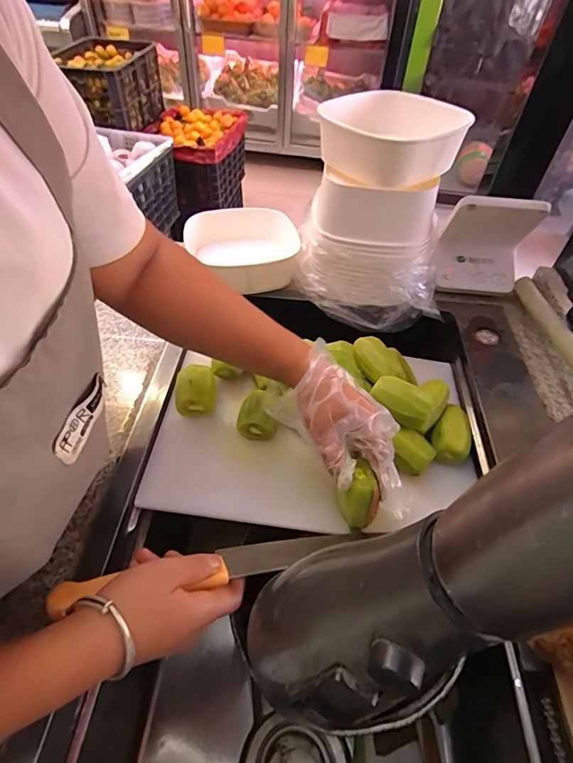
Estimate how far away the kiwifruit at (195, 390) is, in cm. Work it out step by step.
Edge pixels: (195, 364), (195, 417)
True size ≈ 6.1 cm
Size in the image = 417 - 364 = 53 px
Focal length ≈ 410 px
Depth = focal length * true size / size in the image = 410 * 6.1 / 53 = 47.2 cm
